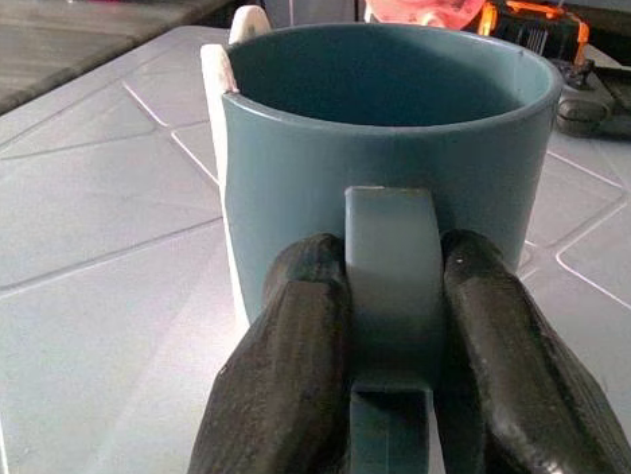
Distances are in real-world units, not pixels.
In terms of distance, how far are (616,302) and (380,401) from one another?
17.0 centimetres

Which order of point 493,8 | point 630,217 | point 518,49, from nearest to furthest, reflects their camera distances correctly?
point 518,49, point 630,217, point 493,8

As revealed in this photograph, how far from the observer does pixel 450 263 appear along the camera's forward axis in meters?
0.081

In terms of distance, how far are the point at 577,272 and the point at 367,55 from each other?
135 mm

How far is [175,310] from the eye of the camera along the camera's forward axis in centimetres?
18.7

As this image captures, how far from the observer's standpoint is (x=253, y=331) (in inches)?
2.75

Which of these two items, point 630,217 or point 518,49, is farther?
point 630,217

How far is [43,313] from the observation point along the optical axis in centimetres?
18.1

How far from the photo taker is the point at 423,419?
8.3cm

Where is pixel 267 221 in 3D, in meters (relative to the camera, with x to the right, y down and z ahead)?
(-0.009, -0.003, 0.109)

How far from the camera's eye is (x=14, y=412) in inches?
5.80

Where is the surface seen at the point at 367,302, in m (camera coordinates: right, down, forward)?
(0.007, 0.009, 0.076)

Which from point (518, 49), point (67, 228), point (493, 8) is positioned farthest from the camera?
point (493, 8)

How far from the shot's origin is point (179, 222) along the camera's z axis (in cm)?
23.6

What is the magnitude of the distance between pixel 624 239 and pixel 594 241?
0.019m

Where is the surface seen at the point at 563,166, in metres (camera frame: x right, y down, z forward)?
(0.151, -0.043, 0.323)

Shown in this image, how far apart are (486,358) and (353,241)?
2.9cm

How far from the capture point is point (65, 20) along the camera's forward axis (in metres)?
0.514

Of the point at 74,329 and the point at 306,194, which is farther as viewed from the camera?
the point at 74,329

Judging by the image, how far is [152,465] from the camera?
137mm

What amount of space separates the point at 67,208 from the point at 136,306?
0.078 meters

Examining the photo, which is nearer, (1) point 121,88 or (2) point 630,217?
(2) point 630,217

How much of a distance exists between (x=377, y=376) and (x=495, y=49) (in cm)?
10.8
